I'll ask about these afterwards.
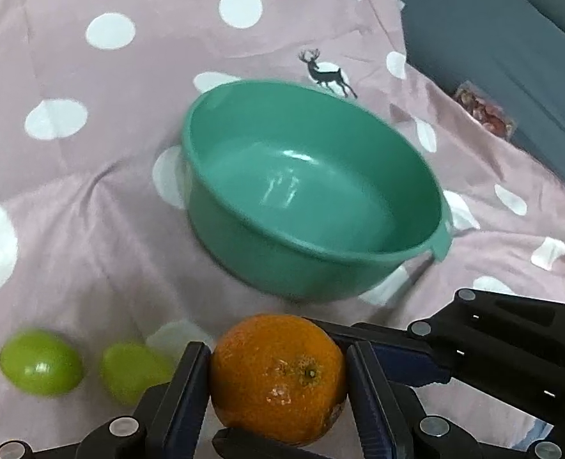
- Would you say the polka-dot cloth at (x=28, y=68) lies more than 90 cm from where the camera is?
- Nope.
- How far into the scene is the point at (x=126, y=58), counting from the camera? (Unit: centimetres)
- 43.5 cm.
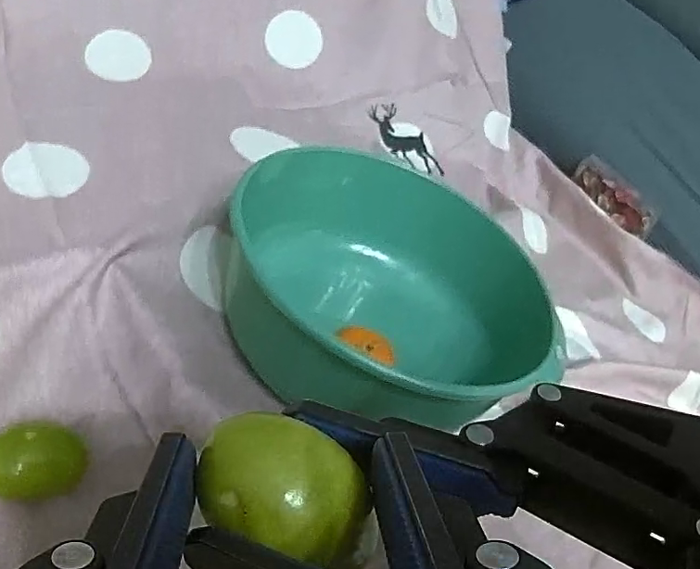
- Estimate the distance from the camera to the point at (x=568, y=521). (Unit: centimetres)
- 12.1 cm.
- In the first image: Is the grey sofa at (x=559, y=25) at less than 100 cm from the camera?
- Yep.
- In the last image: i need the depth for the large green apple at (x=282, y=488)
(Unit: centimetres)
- 10.6 cm.
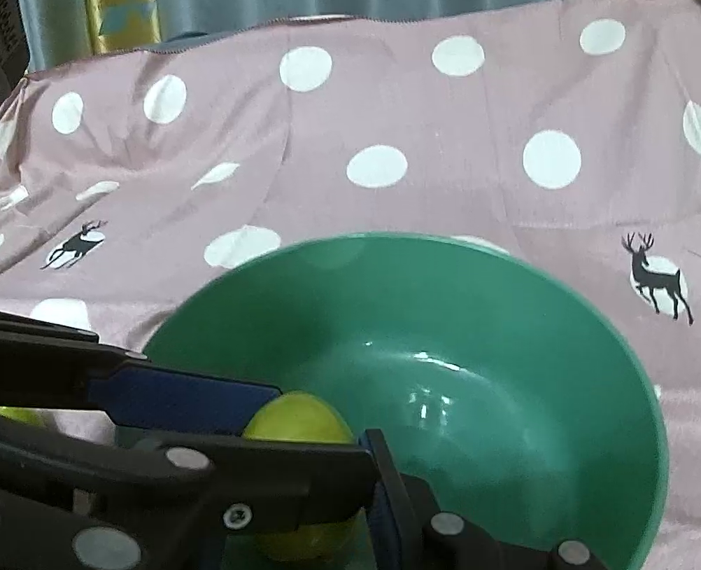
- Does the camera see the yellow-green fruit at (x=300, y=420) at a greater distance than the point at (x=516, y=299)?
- Nope.
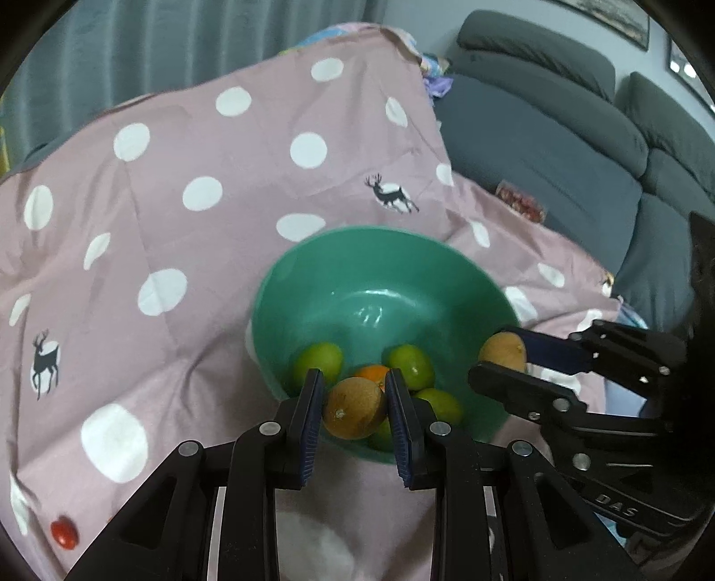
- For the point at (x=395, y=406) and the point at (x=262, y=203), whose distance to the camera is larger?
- The point at (x=262, y=203).
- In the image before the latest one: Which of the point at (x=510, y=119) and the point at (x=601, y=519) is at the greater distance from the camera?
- The point at (x=510, y=119).
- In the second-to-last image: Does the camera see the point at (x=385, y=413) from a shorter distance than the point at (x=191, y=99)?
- Yep.
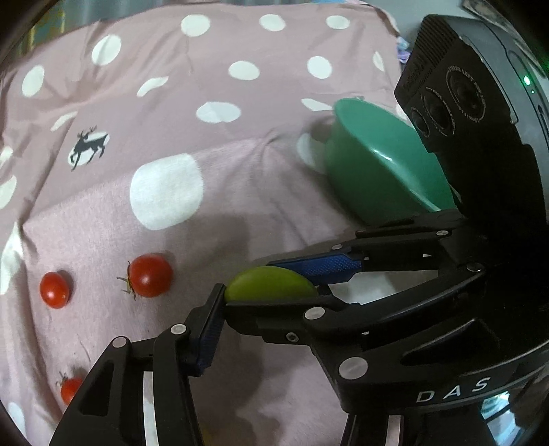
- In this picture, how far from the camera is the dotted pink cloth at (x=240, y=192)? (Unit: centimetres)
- 17.4 cm.
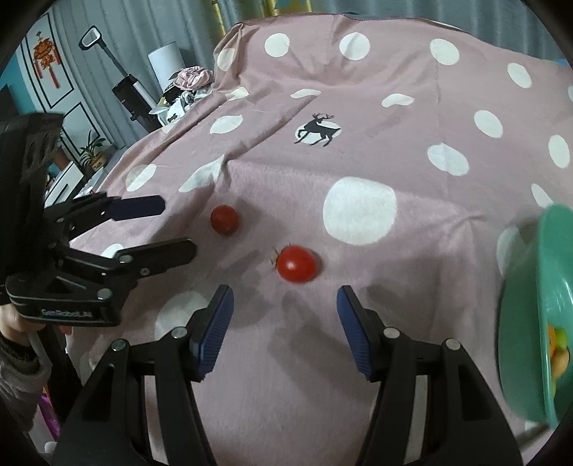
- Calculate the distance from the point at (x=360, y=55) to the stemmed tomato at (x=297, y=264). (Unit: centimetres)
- 45.5 cm.
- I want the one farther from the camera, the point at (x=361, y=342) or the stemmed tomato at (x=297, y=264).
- The stemmed tomato at (x=297, y=264).
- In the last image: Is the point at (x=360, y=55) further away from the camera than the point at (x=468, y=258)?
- Yep.
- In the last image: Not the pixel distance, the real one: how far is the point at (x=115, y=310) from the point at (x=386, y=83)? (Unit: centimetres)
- 52.3 cm.
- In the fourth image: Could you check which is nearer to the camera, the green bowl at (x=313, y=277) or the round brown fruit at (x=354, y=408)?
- The round brown fruit.
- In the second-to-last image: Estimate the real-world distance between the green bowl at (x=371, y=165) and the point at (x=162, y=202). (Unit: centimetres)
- 17.5 cm.
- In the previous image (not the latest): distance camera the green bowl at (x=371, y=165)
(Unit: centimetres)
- 15.2 cm.
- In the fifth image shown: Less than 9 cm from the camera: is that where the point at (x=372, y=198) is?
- Nope.
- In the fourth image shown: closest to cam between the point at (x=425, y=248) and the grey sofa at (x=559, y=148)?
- The point at (x=425, y=248).
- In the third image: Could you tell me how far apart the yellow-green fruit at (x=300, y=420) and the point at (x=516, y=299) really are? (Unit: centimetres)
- 14.3 cm.
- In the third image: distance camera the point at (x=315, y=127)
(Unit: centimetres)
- 51.4 cm.
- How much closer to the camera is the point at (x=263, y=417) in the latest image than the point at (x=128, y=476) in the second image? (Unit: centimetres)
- 11.6 cm.
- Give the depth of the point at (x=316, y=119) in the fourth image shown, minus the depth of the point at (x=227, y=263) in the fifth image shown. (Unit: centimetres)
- 26.5 cm.
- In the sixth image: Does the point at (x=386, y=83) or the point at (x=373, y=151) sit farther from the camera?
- The point at (x=386, y=83).
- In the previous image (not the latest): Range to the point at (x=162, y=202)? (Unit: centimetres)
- 15.9 cm.
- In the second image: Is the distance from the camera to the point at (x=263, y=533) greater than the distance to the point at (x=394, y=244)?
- Nope.
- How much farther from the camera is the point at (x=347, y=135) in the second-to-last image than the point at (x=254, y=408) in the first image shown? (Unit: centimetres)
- 6.5 cm.
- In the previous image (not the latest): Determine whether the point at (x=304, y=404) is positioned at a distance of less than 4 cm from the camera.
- Nope.
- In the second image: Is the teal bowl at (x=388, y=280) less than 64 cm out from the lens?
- Yep.
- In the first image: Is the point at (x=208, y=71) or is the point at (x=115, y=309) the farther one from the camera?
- The point at (x=208, y=71).
